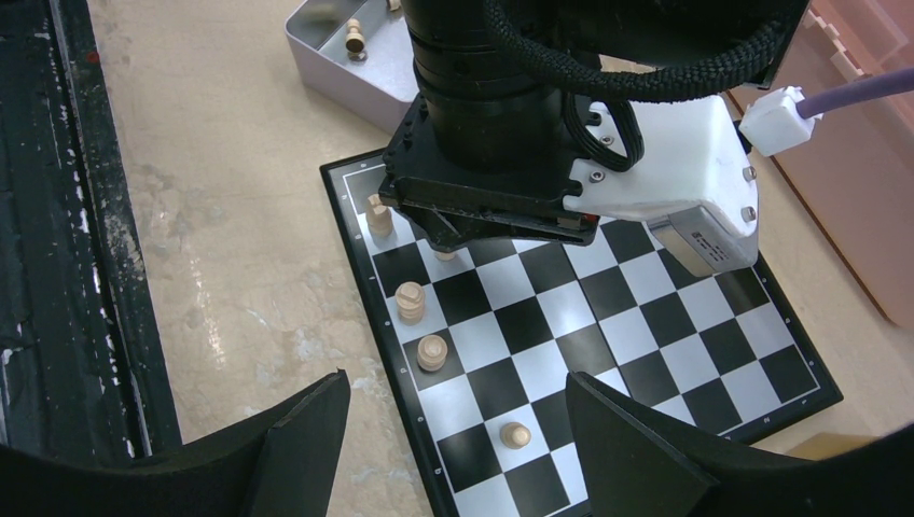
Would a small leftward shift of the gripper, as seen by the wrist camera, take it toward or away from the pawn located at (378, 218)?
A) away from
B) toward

B)

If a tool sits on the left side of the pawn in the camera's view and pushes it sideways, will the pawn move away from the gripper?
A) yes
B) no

B)

